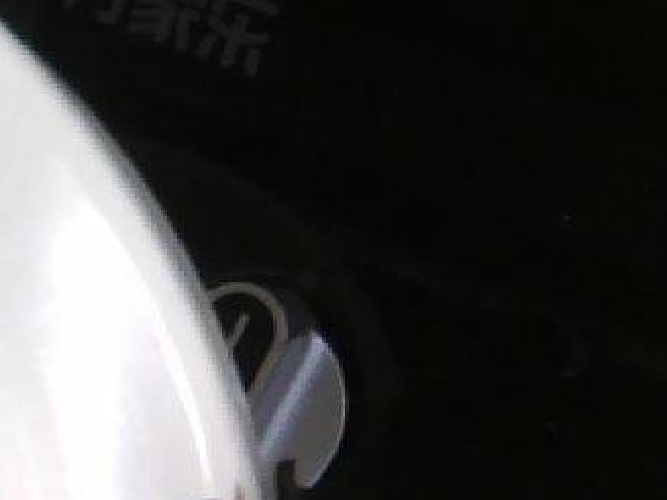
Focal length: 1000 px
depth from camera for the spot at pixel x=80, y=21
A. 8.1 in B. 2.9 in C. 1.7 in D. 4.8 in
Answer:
A.
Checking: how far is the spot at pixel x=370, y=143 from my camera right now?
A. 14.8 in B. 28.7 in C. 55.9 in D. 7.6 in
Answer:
D.
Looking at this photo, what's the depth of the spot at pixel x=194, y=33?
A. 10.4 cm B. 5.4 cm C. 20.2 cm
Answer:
C.
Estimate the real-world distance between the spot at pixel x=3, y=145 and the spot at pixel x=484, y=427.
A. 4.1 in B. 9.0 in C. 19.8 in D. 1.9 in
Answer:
A.
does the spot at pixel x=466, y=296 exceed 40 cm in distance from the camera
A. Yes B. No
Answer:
B.
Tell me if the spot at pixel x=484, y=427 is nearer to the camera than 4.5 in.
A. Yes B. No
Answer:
B.
